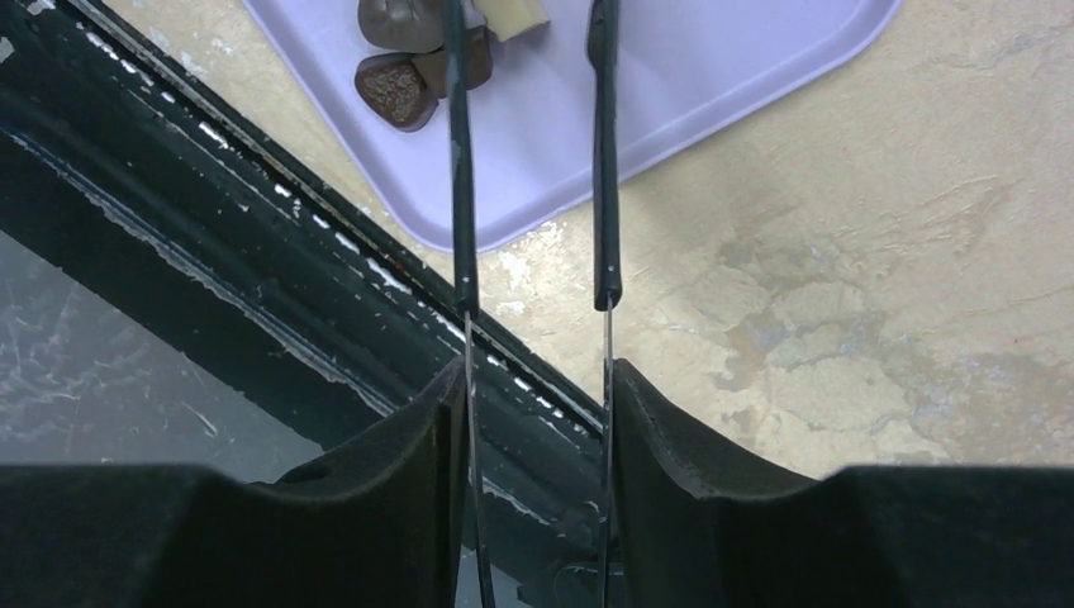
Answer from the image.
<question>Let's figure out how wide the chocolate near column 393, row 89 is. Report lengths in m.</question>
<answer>Approx. 0.024 m</answer>
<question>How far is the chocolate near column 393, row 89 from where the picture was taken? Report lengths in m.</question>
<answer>Approx. 0.211 m</answer>
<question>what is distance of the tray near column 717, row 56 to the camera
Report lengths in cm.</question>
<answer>Approx. 21.4 cm</answer>
